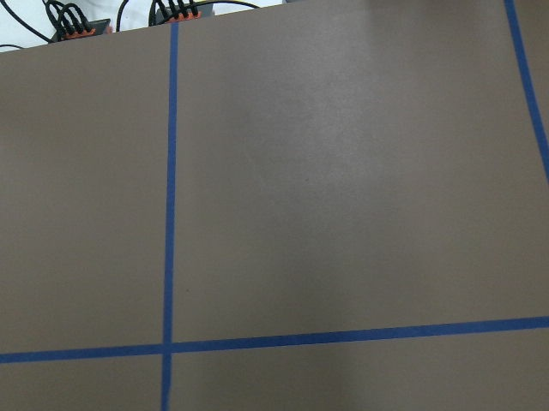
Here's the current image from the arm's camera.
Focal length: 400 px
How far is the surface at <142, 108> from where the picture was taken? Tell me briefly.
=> The surface at <142, 108> has a depth from the camera of 487 mm.
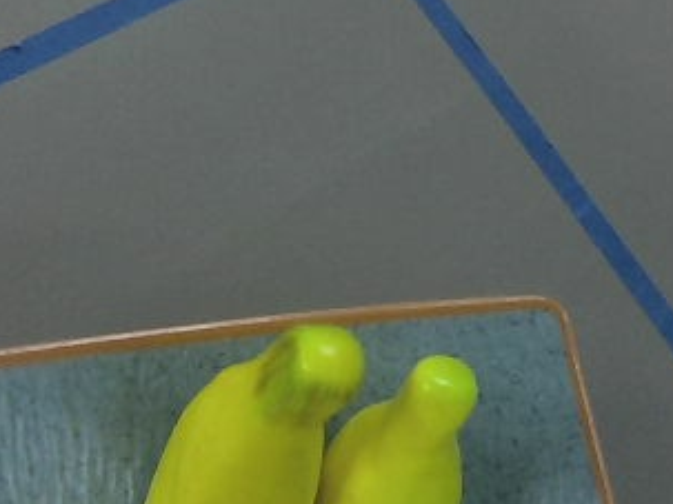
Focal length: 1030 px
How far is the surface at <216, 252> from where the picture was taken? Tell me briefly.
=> The surface at <216, 252> has a depth from the camera of 315 mm.
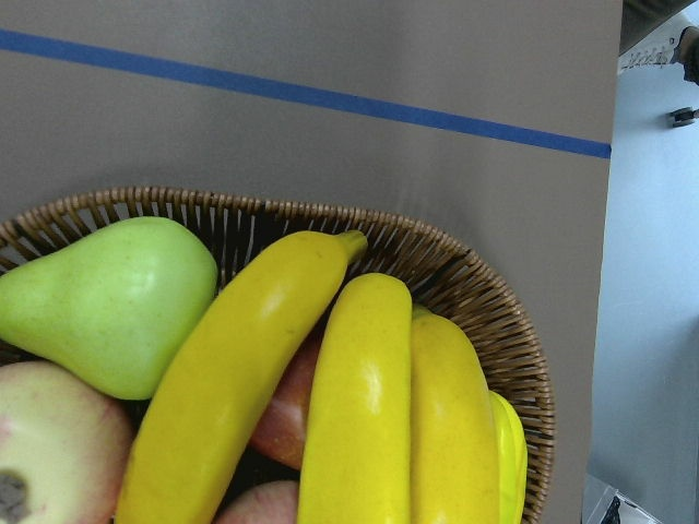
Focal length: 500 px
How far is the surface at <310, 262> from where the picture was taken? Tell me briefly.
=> The surface at <310, 262> has a depth from the camera of 194 mm.
